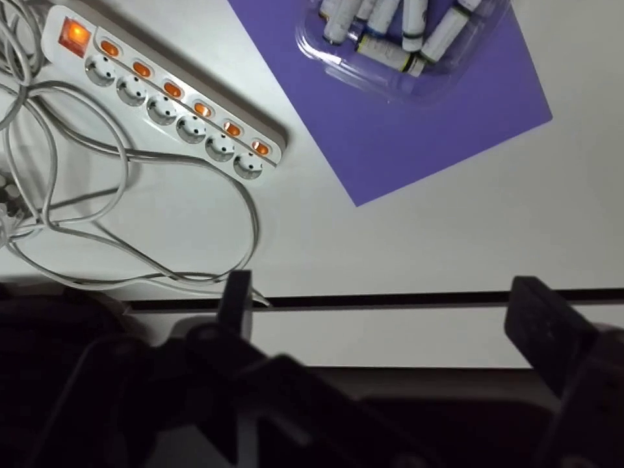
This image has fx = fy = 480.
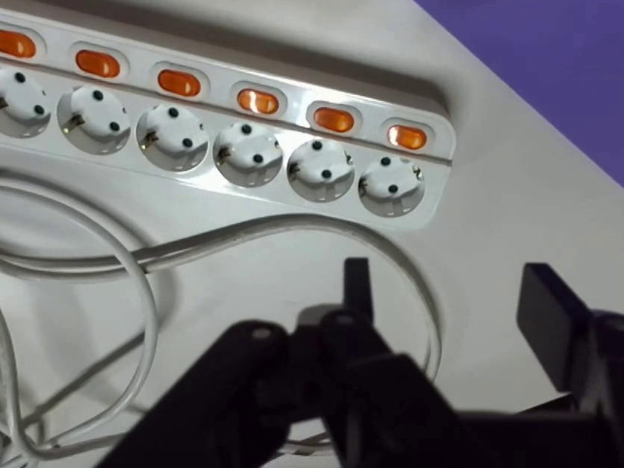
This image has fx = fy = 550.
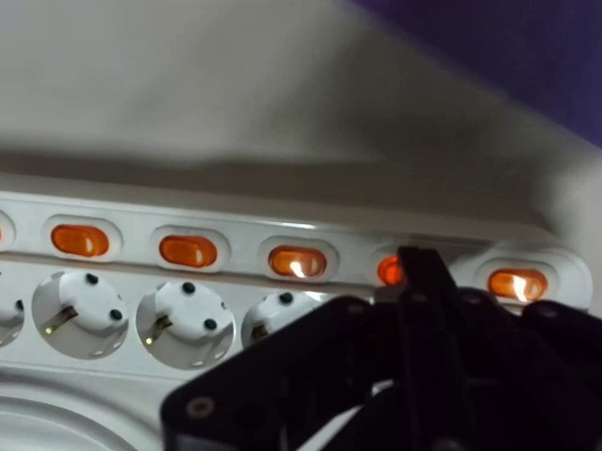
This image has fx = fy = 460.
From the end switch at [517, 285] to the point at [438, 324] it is 8.3 cm.
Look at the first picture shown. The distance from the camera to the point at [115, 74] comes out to 57.1 cm.
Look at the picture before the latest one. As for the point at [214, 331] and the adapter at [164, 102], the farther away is the point at [214, 331].
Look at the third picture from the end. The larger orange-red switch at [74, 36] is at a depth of 54.5 cm.
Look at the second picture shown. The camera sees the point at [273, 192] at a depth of 33.3 cm.
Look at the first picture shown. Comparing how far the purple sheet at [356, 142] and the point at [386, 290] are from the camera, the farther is the point at [386, 290].
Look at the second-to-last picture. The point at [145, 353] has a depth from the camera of 39.5 cm.
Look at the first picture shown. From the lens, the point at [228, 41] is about 57.3 cm away.
